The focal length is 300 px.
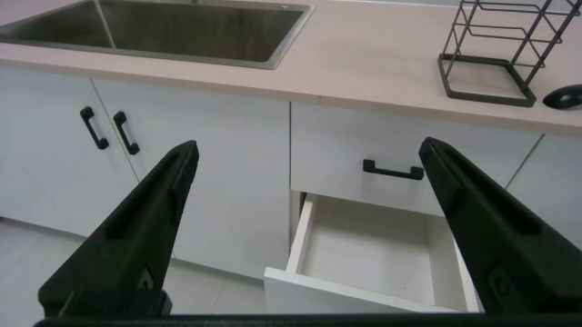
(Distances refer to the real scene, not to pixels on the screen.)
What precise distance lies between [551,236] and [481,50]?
0.68 meters

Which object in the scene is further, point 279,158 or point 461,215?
point 279,158

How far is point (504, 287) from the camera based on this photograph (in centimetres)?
8.2

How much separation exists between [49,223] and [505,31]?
4.779 ft

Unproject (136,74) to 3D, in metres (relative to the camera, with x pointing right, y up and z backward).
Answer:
(-0.261, 0.157, -0.510)

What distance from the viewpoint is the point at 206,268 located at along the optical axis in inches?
40.23

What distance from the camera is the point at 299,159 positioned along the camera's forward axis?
0.57 m

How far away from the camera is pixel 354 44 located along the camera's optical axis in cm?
62.9

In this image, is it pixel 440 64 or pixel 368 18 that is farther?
pixel 368 18

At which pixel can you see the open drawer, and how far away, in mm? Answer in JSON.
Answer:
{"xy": [373, 259], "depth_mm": 709}

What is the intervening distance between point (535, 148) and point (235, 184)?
538 mm

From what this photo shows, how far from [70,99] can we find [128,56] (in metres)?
0.16

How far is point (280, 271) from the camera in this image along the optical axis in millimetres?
509

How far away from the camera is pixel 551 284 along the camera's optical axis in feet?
0.22

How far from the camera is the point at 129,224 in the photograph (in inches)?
3.43

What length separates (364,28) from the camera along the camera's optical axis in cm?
71.1

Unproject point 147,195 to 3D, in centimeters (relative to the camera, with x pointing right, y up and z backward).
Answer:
(-4.6, -0.9, -9.7)

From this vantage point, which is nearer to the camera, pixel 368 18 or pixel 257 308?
pixel 368 18
